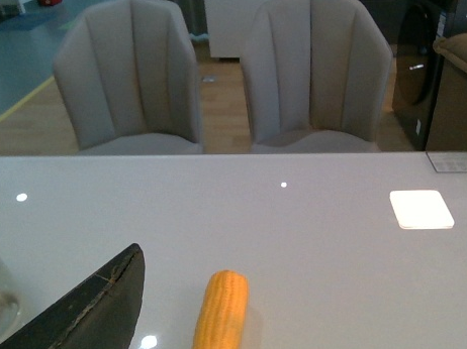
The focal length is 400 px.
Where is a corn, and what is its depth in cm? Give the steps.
Pixel: (216, 336)
Edges: (194, 335), (240, 345)
Size in the image = √((240 - 194)² + (345 - 335)²) = 47 px
Real size ≈ 4.9 cm
Depth = focal length × real size / size in the image = 400 × 4.9 / 47 = 41.7 cm
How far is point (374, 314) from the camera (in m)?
0.499
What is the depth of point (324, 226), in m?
0.649
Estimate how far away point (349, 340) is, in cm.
46.7
